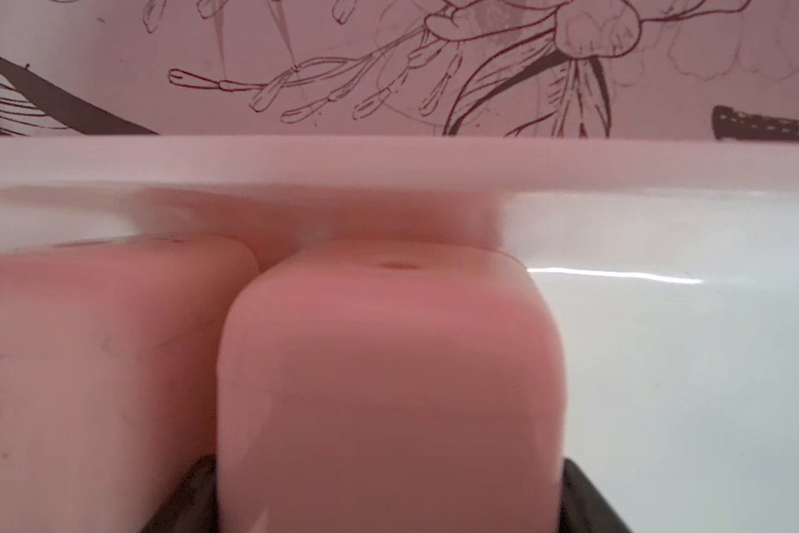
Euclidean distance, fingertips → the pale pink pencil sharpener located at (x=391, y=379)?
I estimate 3.6 centimetres.
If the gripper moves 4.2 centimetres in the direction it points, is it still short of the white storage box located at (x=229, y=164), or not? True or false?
false
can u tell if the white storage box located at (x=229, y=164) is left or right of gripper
It's left for the white storage box located at (x=229, y=164).
